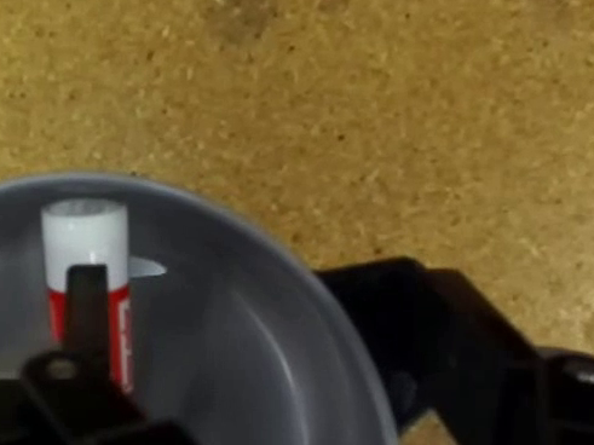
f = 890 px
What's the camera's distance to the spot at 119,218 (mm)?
174 mm or so.
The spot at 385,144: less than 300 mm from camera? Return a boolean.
True
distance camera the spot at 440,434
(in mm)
Roughly 237 mm.
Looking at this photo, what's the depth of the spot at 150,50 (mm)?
The depth is 230 mm.
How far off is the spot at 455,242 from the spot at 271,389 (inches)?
Straight line: 2.7 in.
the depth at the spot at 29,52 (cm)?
22.5 cm.
